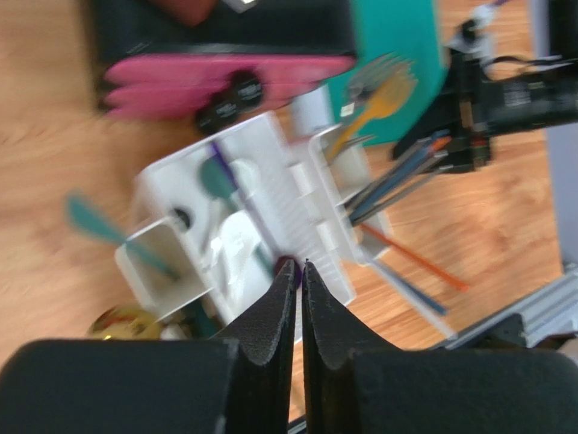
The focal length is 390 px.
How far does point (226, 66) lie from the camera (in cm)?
26.8

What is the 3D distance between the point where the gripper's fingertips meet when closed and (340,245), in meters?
0.25

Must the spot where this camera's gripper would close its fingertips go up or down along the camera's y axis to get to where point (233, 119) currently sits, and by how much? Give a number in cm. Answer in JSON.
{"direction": "up", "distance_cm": 10.4}

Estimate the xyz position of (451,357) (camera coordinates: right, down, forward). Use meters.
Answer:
(0.014, 0.012, 0.032)

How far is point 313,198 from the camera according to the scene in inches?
15.63

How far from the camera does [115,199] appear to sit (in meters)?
0.39

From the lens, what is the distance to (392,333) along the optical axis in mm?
545

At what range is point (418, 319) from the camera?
0.56m

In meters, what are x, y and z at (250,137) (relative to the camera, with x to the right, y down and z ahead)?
(-0.041, -0.085, 0.424)

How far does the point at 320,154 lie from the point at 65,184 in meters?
0.24

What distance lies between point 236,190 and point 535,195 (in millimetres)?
564

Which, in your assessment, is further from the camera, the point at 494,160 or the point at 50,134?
the point at 494,160

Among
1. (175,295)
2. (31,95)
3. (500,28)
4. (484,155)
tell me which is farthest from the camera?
(500,28)

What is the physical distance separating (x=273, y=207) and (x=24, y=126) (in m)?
0.25

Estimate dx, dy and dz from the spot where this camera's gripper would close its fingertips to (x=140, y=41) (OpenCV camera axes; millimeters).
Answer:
(-90, -122, 80)

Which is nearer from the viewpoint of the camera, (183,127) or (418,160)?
(418,160)

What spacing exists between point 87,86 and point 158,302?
22.6cm

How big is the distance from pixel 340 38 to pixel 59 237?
1.002 feet

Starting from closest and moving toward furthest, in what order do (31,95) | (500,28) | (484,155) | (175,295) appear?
(175,295), (31,95), (484,155), (500,28)

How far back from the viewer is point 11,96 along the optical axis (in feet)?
1.16

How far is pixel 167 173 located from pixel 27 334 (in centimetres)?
19.4

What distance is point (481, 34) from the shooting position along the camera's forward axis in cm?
41.7

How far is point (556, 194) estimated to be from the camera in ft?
2.47

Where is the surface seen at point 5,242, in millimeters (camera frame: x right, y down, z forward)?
(-252, 23, 352)

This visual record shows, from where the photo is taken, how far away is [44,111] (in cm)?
36.4

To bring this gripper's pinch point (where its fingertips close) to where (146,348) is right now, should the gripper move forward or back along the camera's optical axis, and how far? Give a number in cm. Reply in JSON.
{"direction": "back", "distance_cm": 11.5}

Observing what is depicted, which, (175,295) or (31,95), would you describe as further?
(31,95)
